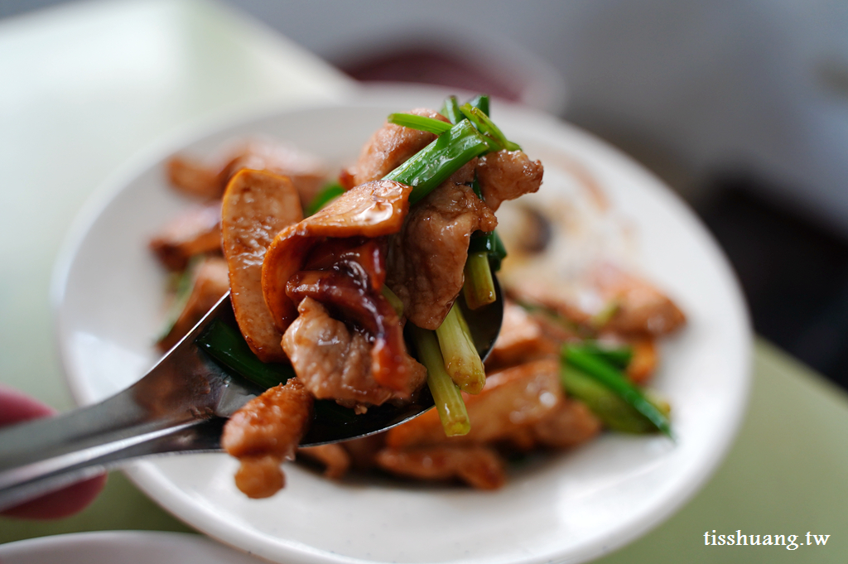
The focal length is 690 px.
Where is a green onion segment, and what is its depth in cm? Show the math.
Pixel: (440, 384)
Edges: (413, 325), (461, 434)
Size in the image = √((461 - 413)² + (434 - 325)²) = 119 px
Actual size ≈ 2.6 cm
Depth = focal length × actual size / size in the image = 690 × 2.6 / 119 = 15.1 cm
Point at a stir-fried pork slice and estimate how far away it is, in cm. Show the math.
Pixel: (250, 245)
Edges: (255, 354), (257, 171)
Size in the image = √((257 - 255)² + (354 - 171)²) = 183 px
Actual size ≈ 4.4 cm
Depth = focal length × actual size / size in the image = 690 × 4.4 / 183 = 16.6 cm
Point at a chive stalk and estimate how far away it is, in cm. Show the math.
Pixel: (611, 385)
Edges: (562, 352), (671, 429)
Size in the image = √((671 - 562)² + (429 - 352)²) = 133 px
Actual size ≈ 4.6 cm
Depth = focal length × actual size / size in the image = 690 × 4.6 / 133 = 23.9 cm
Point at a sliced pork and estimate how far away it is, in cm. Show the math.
Pixel: (267, 436)
Edges: (242, 491), (295, 378)
Size in the image = √((295 - 242)² + (491 - 378)²) = 125 px
Actual size ≈ 2.6 cm
Depth = focal length × actual size / size in the image = 690 × 2.6 / 125 = 14.4 cm
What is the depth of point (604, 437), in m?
0.231
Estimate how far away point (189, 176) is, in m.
0.271
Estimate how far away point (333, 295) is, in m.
0.140
